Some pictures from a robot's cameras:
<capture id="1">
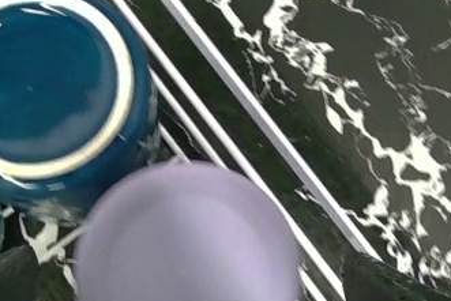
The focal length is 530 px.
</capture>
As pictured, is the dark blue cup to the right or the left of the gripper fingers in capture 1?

Left

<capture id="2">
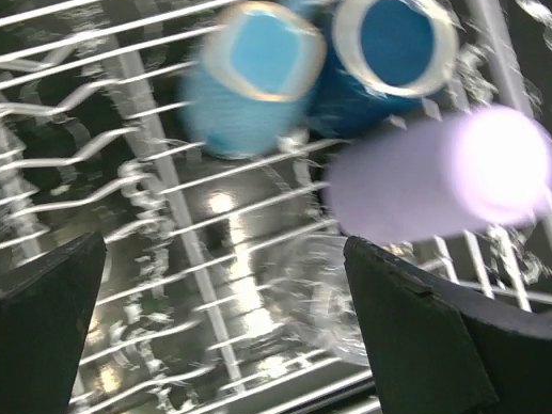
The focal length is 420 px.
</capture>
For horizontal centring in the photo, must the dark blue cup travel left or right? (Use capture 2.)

Left

